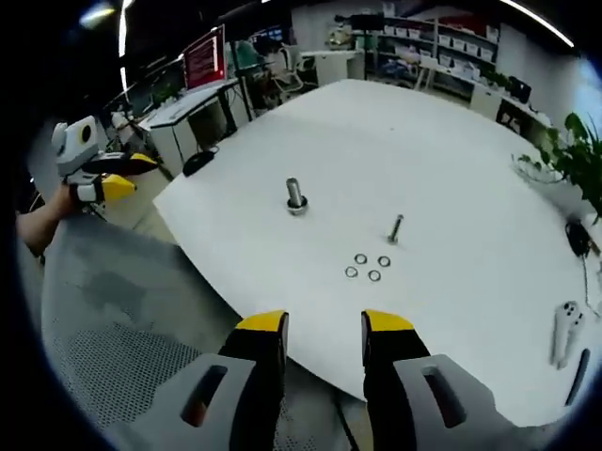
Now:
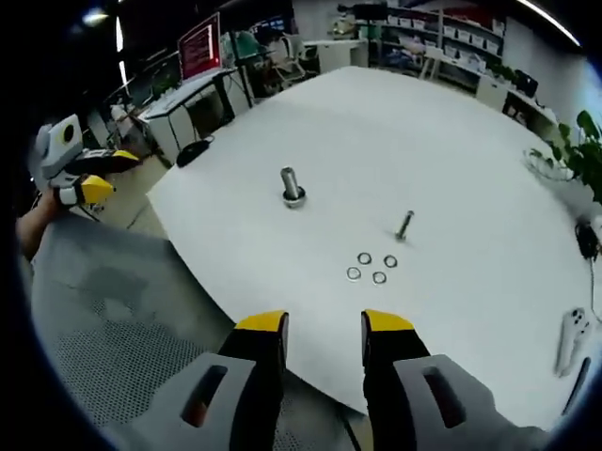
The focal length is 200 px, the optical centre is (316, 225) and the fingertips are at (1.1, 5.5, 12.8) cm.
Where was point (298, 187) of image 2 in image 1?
[301, 196]
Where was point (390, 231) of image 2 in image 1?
[383, 234]
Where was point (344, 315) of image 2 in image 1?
[343, 313]
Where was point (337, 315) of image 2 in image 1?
[336, 314]
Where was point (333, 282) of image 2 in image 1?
[331, 284]
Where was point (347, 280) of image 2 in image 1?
[344, 278]
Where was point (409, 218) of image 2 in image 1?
[399, 221]
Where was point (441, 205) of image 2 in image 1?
[431, 211]
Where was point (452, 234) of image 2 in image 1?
[442, 237]
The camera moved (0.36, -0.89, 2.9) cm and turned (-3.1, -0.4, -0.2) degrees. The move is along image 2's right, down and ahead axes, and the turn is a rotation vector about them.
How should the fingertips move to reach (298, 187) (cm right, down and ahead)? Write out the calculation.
In image 1: (301, 196)
Lens distortion: small
Without the rotation = (301, 196) rotated by (3.1, 0.4, 0.2) degrees = (302, 185)
Parallax in x = 302 - 298 = 4 px, too small to triangulate
Estimated depth ≈ 30.9 cm
Right of the camera = (x - centre x) * depth / focal length = (298 - 316) * 30.9 / 200 = -2.8 cm
Down from the camera = (y - centre y) * depth / focal length = (187 - 225) * 30.9 / 200 = -5.9 cm
Offset = (right, down, depth) - fingertips = (-2.8, -5.9, 30.9) - (1.1, 5.5, 12.8) = (-3.9, -11.4, 18.1) cm
Between the fingers? no
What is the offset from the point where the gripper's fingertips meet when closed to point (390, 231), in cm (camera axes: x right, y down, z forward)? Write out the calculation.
In image 1: (383, 234)
Lens distortion: small
Without the rotation = (383, 234) rotated by (3.1, 0.4, 0.2) degrees = (384, 223)
Parallax in y = 223 - 231 = -8 px, too small to triangulate
Estimated depth ≈ 26.6 cm
Right of the camera ≈ 10.4 cm
Down from the camera ≈ 0.9 cm
Offset = (right, down, depth) - fingertips = (10.4, 0.9, 26.6) - (1.1, 5.5, 12.8) = (9.3, -4.6, 13.8) cm
Between the fingers? no
